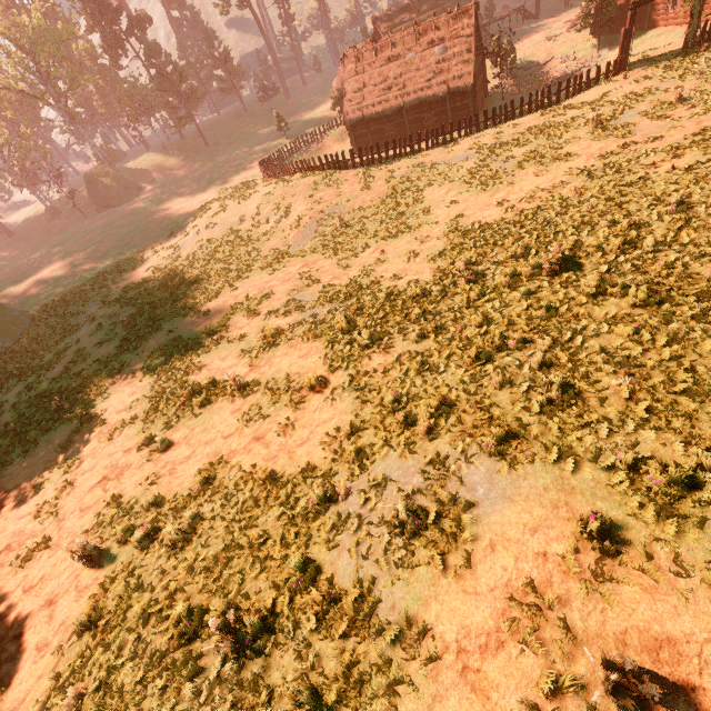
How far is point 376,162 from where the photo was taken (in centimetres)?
2625

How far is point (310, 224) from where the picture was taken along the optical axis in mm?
22516

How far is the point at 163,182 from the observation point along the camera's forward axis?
54.1 metres

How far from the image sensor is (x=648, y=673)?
3760mm

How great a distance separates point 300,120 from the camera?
5322cm

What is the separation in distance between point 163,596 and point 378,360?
7519 mm

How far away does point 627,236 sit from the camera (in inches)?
419

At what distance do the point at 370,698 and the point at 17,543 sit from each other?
39.8 ft

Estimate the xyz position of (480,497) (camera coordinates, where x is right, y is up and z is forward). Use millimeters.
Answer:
(2094, -2374, 5957)

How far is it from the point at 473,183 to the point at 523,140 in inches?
180

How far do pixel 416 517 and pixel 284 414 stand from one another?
581 centimetres

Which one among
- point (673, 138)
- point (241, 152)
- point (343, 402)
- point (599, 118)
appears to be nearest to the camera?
point (343, 402)

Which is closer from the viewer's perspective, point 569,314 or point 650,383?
point 650,383

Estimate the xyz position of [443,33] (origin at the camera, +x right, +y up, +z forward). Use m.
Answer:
(7.56, 27.52, 30.42)

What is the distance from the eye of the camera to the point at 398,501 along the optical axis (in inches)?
263

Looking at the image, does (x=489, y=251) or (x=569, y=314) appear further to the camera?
(x=489, y=251)

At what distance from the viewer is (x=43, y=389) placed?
18.6 meters

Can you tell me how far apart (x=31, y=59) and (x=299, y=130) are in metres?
33.6

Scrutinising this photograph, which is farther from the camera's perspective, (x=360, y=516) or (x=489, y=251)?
(x=489, y=251)

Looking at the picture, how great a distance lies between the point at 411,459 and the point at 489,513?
2118 millimetres

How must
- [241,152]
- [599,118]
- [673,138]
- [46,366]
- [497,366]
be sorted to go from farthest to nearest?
1. [241,152]
2. [46,366]
3. [599,118]
4. [673,138]
5. [497,366]

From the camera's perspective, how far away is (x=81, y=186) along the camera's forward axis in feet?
204

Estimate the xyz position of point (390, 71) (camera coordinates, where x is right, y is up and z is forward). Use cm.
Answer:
(322, 2615, 3275)
